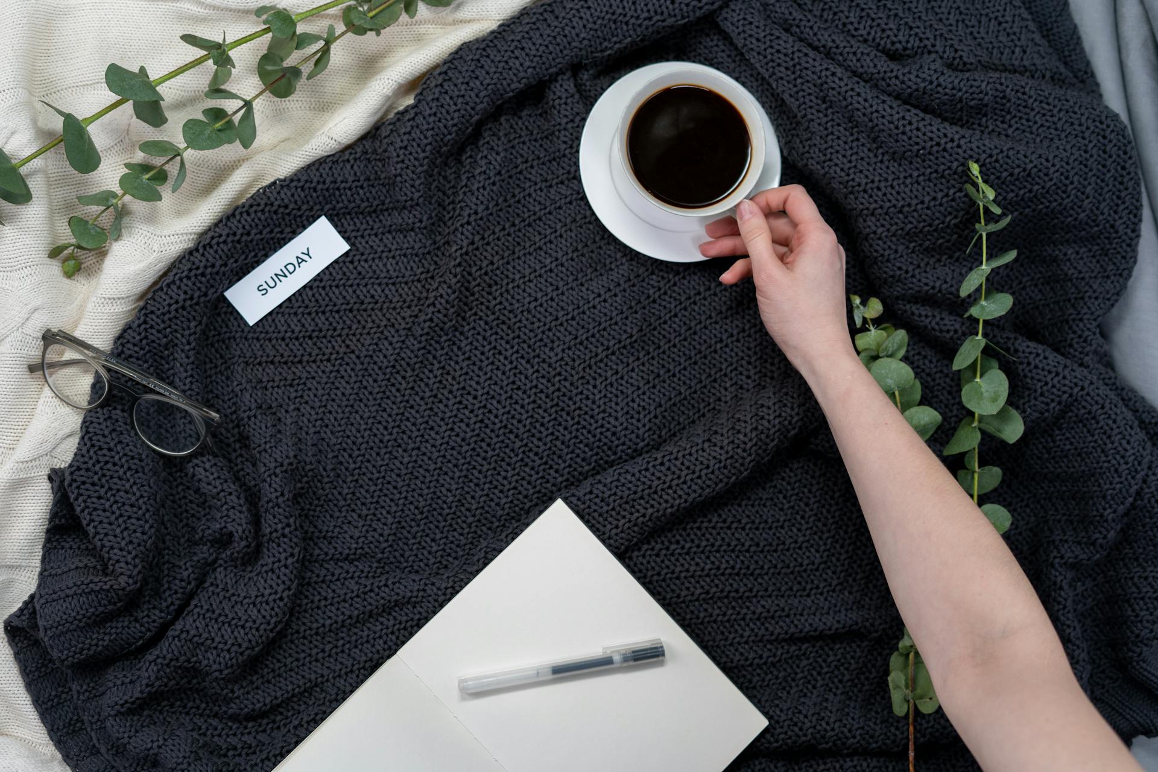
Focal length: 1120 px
The eucalyptus branch at (982, 366) lies at roughly 31.0 in from the camera.
The estimated depth of the eyeglasses from the camera is 30.1 in.
The range from the camera to the white ceramic cup is 29.7 in.
From where the picture was taken, the eyeglass lens at (167, 425) is about 30.4 in away.
As far as I can tell, the white saucer is 30.6 in from the camera.
